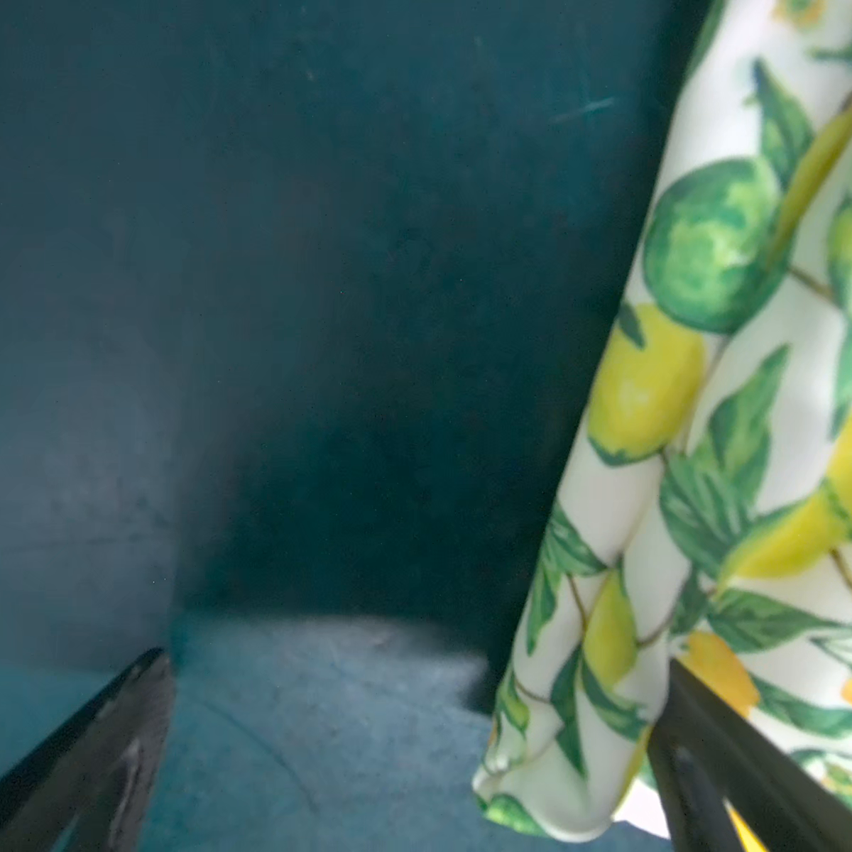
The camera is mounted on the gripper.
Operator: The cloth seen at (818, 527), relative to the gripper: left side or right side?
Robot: right
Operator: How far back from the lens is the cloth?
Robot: 7.4 cm
